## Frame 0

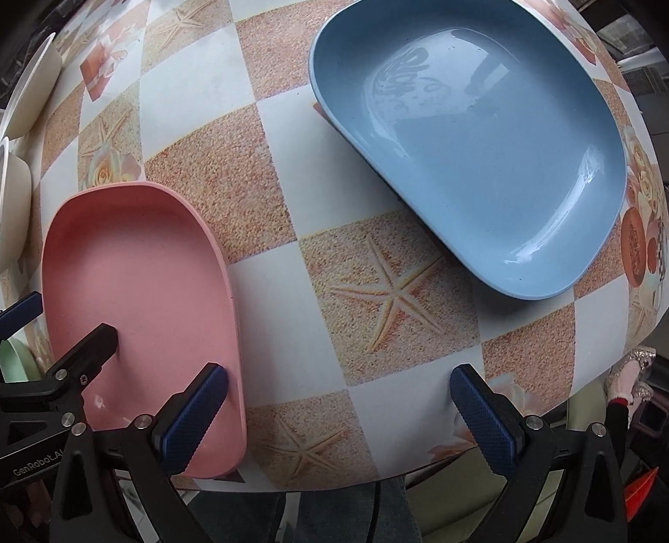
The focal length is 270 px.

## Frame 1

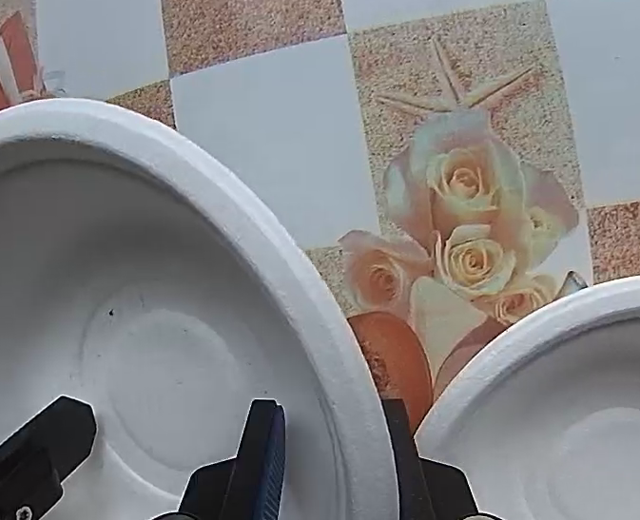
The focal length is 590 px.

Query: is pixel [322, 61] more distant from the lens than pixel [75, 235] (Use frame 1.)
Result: Yes.
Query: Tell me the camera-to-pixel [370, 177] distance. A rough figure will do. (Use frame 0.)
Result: I'd say 10 centimetres.
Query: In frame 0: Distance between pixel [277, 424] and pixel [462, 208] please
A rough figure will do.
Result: They're about 13 centimetres apart.
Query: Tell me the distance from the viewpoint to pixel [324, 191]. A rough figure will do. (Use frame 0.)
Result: Maybe 11 centimetres.
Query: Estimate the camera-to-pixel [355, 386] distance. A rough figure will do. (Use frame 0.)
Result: Looks like 11 centimetres.
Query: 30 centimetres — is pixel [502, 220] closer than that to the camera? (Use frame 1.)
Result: Yes.
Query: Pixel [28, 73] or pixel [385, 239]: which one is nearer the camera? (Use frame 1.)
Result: Closer: pixel [385, 239]
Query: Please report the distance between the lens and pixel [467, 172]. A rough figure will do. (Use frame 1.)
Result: Depth: 16 centimetres.
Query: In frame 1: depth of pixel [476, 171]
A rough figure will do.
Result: It's about 16 centimetres away.
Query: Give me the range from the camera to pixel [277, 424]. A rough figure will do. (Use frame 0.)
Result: It's 12 centimetres away.
